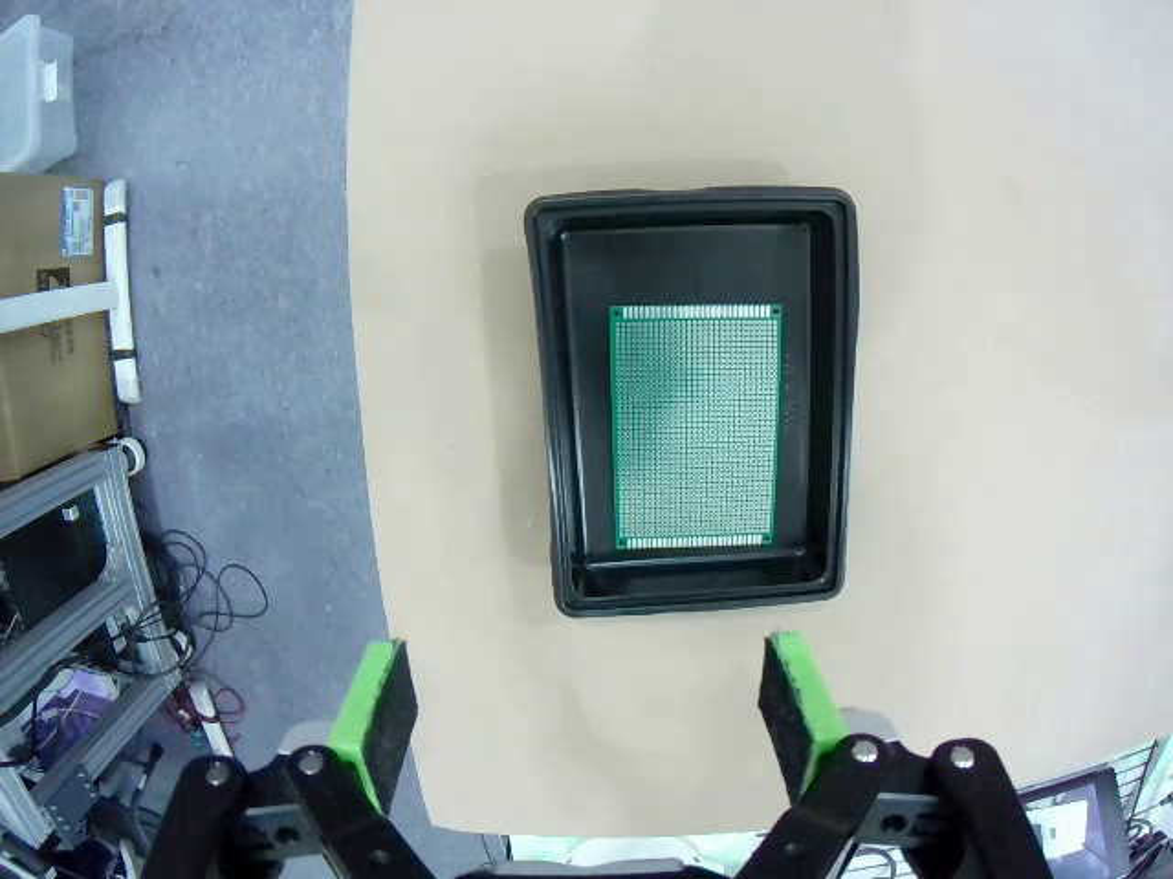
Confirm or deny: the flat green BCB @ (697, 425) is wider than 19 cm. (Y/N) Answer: N
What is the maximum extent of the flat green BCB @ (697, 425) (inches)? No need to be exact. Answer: 5 in
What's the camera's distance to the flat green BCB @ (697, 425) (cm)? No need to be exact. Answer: 31 cm
